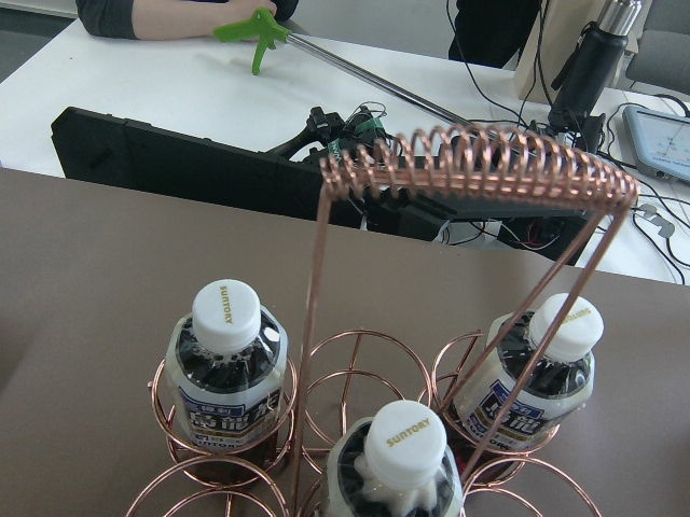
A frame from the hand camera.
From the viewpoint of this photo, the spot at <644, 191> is 87 cm away.
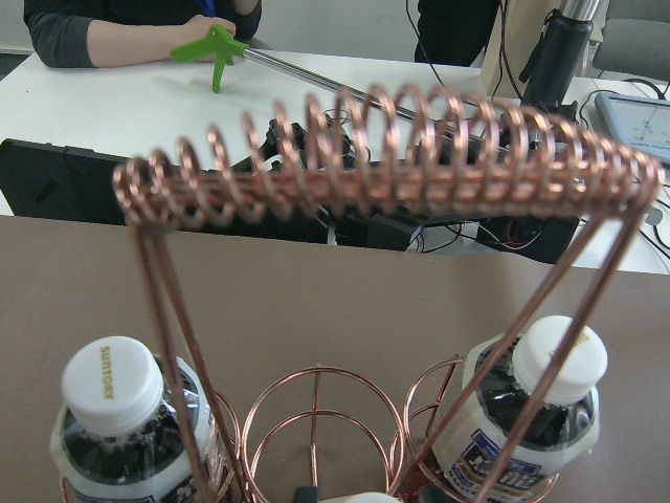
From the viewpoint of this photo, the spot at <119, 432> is 18 cm away.
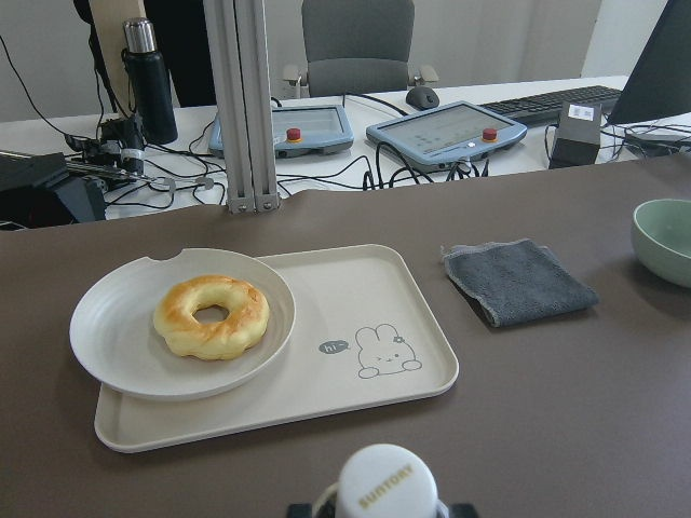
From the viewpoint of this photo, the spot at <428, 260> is 59 cm away.
